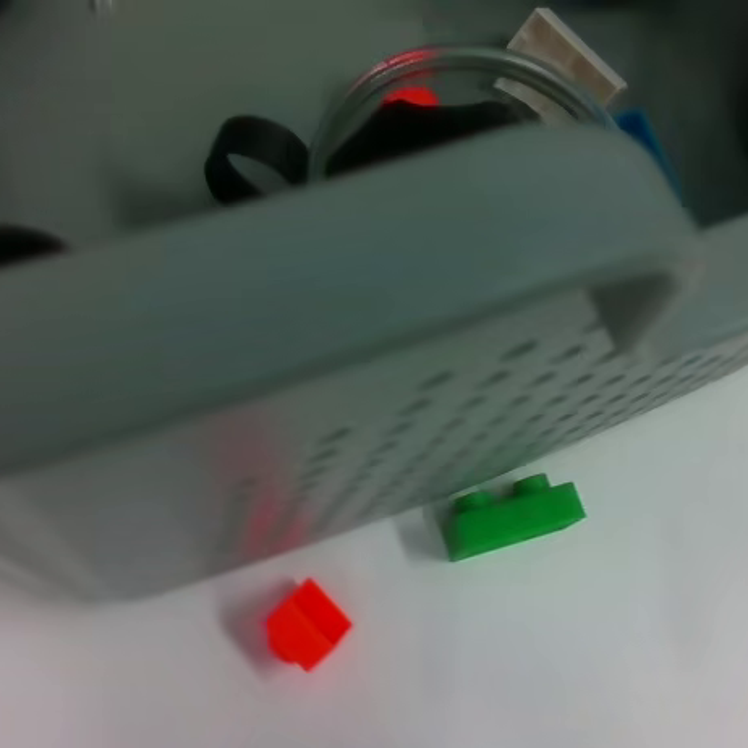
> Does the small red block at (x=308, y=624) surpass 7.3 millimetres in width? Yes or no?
yes
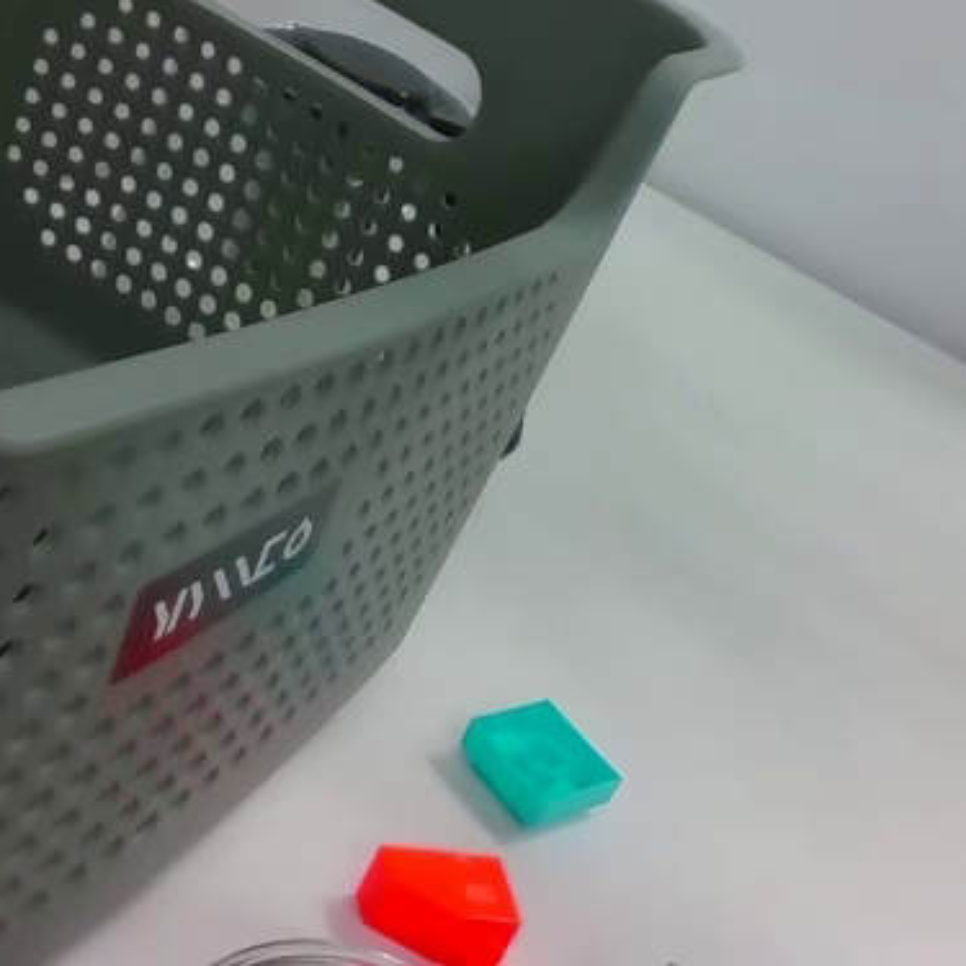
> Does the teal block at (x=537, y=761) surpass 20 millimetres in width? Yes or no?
yes
